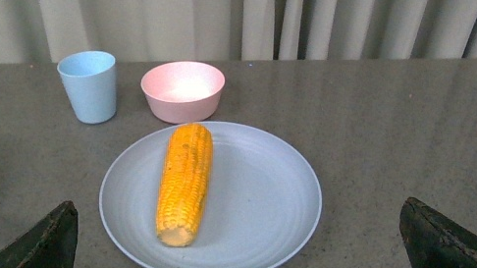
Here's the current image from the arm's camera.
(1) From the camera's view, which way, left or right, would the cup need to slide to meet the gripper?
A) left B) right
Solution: B) right
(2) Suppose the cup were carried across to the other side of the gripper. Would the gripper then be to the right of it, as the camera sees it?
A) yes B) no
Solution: B) no
